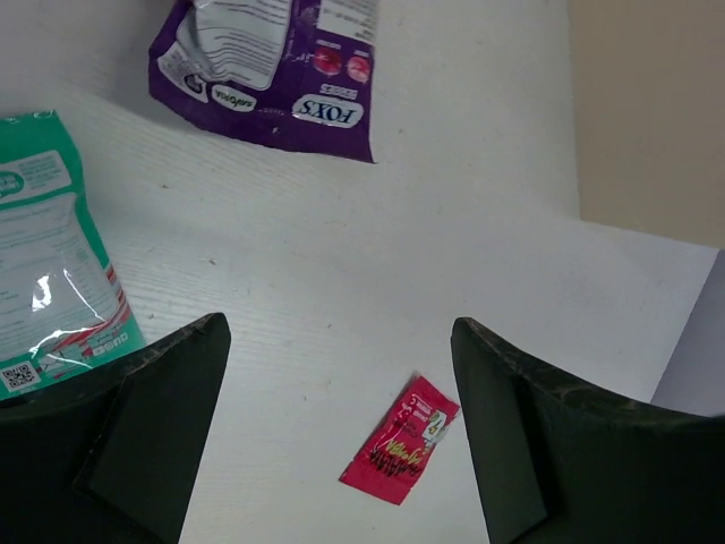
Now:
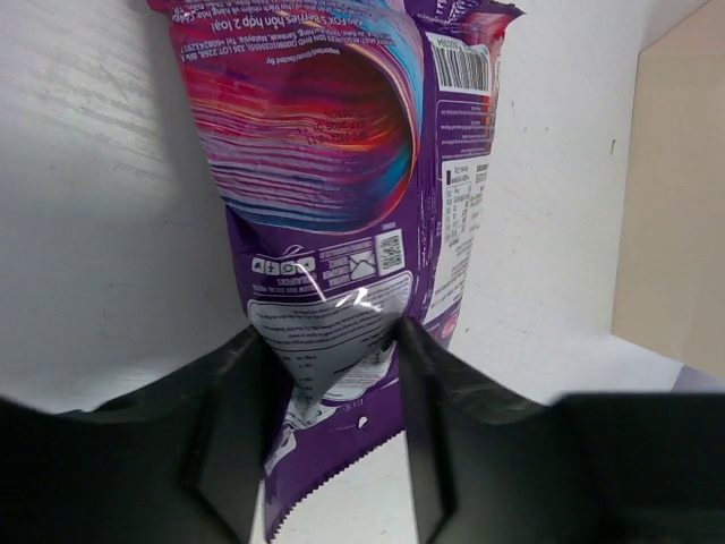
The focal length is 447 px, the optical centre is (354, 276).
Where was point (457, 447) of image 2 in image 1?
on the gripper
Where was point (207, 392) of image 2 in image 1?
on the gripper
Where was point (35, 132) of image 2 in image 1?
out of view
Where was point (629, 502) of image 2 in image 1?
on the gripper
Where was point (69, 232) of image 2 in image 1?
out of view
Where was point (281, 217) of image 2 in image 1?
out of view
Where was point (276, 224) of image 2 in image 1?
out of view
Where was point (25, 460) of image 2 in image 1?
on the gripper
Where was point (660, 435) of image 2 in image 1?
on the gripper
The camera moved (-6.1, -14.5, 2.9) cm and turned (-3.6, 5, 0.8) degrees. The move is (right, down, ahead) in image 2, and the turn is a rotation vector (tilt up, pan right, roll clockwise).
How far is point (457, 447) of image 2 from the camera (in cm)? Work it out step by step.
Same point in image 1: it moves with the camera, so can't triangulate
Estimated depth: about 6.0 cm
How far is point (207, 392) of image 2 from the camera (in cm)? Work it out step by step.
Same point in image 1: it moves with the camera, so can't triangulate
Estimated depth: about 8.2 cm
